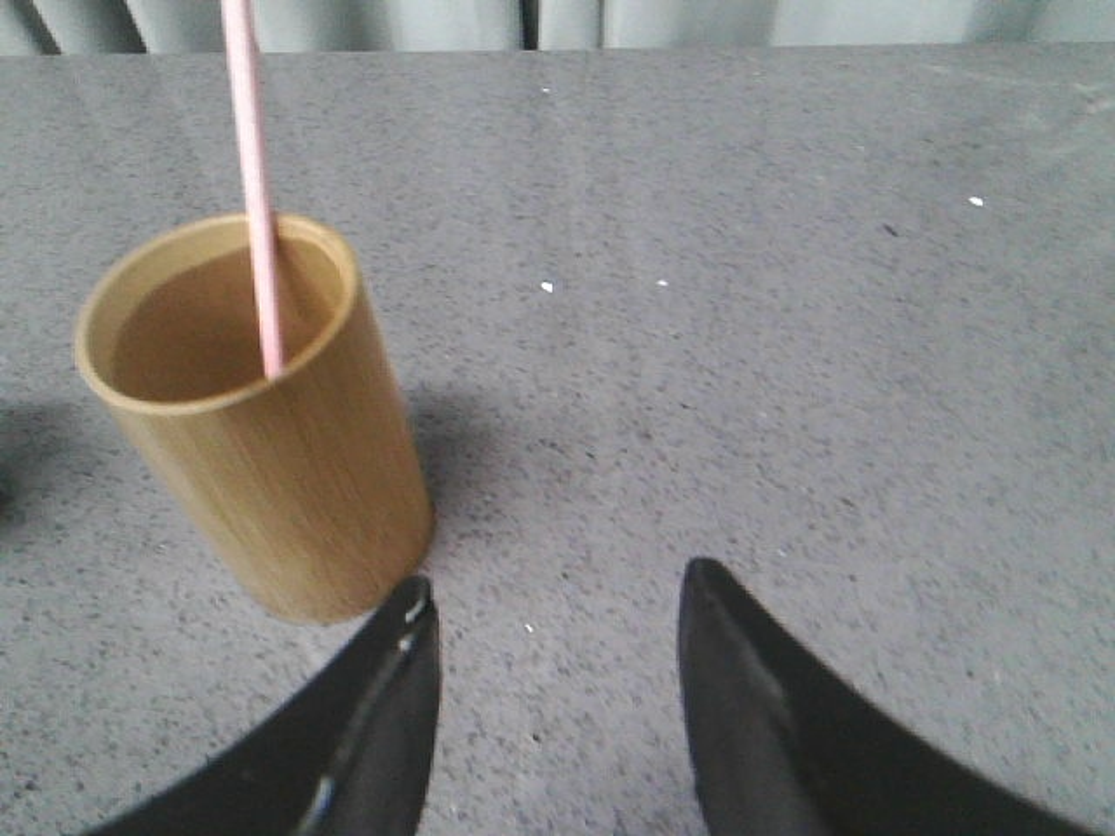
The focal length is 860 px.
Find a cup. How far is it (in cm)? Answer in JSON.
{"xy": [297, 471], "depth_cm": 24.7}
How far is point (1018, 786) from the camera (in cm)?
27.2
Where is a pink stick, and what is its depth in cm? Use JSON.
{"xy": [241, 47], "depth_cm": 25.0}
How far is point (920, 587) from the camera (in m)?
0.317
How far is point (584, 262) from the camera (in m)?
0.444
